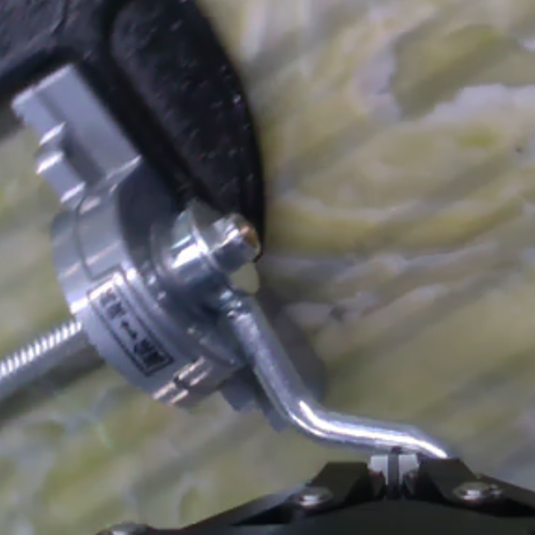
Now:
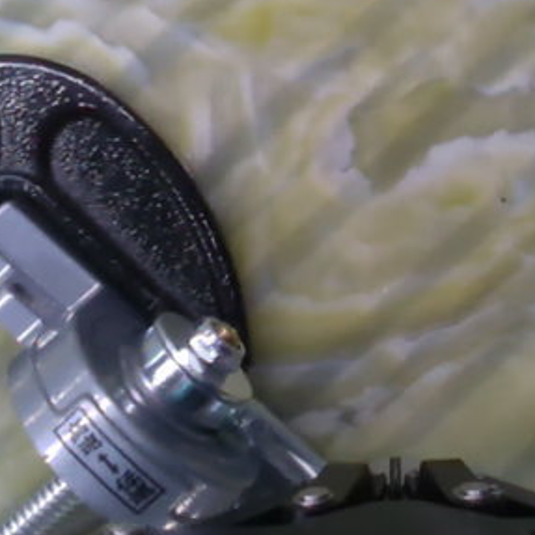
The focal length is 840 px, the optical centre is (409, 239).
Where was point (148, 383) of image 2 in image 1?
[172, 262]
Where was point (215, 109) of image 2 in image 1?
[271, 9]
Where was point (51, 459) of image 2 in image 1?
[76, 310]
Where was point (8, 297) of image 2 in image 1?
[57, 157]
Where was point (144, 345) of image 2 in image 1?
[174, 228]
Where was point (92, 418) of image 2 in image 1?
[120, 287]
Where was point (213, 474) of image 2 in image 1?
[214, 352]
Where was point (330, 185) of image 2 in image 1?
[364, 104]
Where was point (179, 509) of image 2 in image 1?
[181, 376]
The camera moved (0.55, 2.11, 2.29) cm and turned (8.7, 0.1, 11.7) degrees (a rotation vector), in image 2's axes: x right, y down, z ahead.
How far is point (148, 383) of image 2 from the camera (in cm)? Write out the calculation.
Same point in image 1: (172, 262)
Lens distortion: small
Corrected for the turn = (172, 262) rotated by (-8.7, -0.1, -11.7) degrees = (189, 440)
Shift in y = 440 - 383 = 57 px
Pixels from centre = 440 - 239 = 201 px
Depth = (focal length * move down - pixels from centre * move ahead) / shift = (840 * 2.11 - 201 * 2.29) / 57 = (1772.4 - 460.29) / 57 = 1312.11 / 57 = 23.0 cm
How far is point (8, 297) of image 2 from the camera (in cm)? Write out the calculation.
Same point in image 1: (57, 157)
Lens distortion: small
Corrected for the turn = (57, 157) rotated by (-8.7, -0.1, -11.7) degrees = (58, 358)
Shift in y = 358 - 297 = 61 px
Pixels from centre = 358 - 239 = 119 px
Depth = (focal length * move down - pixels from centre * move ahead) / shift = (840 * 2.11 - 119 * 2.29) / 61 = (1772.4 - 272.51) / 61 = 1499.89 / 61 = 24.6 cm
